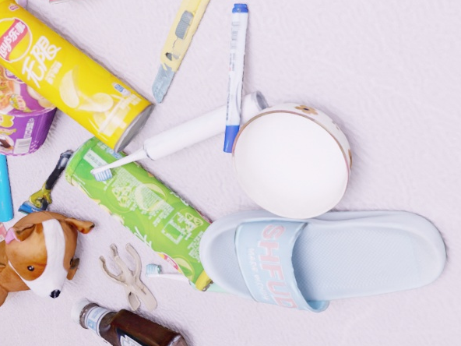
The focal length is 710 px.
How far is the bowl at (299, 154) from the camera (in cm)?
68.9
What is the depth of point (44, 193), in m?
0.950
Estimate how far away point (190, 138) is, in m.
0.750
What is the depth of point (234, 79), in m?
0.690
